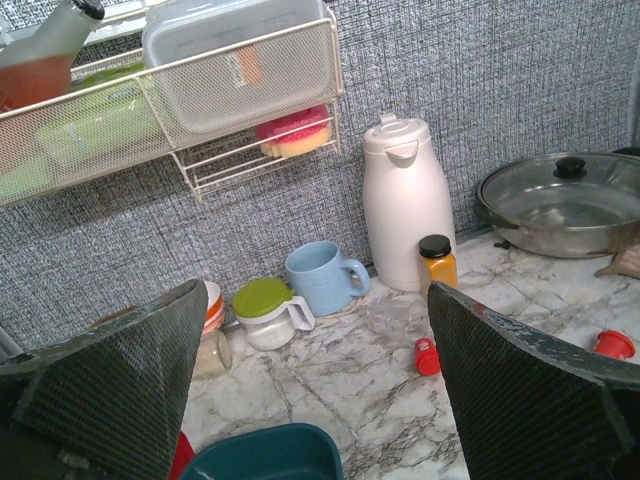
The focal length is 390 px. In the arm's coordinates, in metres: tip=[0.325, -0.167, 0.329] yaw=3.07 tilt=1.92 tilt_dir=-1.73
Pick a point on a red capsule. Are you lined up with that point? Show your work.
Red capsule: pixel (426, 356)
Spot straight below the gripper: below the picture
Gap right in the picture: about 0.069 m
Gap up in the picture: about 0.221 m
Picture right, in the arm's axes = (cos(yaw), sin(yaw)) = (cos(3.07), sin(3.07)) = (-0.997, 0.072)
Picture up, in the arm's axes = (-sin(yaw), cos(yaw)) = (-0.072, -0.997)
Move = gap right * picture right + gap up * picture up = 0.069 * (-0.997, 0.072) + 0.221 * (-0.072, -0.997) = (-0.085, -0.215) m
New position = tip + move = (0.325, -0.167) + (-0.085, -0.215) = (0.240, -0.382) m
Length of the move = sqrt((-0.085)^2 + (-0.215)^2) = 0.231 m
Lined up (within 0.02 m)? 0.231 >= 0.02, so no
